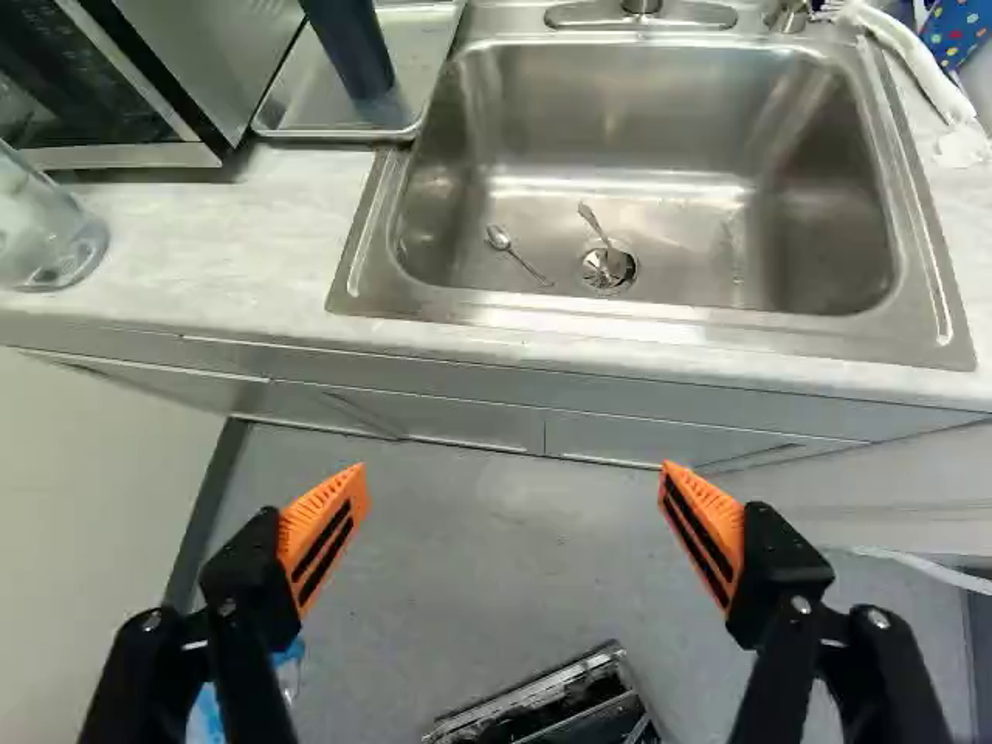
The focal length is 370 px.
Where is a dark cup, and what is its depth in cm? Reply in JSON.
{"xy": [352, 44], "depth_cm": 43.4}
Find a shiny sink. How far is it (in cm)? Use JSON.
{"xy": [681, 140], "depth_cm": 59.5}
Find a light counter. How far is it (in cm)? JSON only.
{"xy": [200, 233], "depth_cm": 45.8}
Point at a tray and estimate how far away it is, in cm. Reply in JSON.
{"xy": [427, 47], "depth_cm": 51.9}
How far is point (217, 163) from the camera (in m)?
0.438
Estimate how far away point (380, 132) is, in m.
0.456
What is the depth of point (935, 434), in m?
0.413
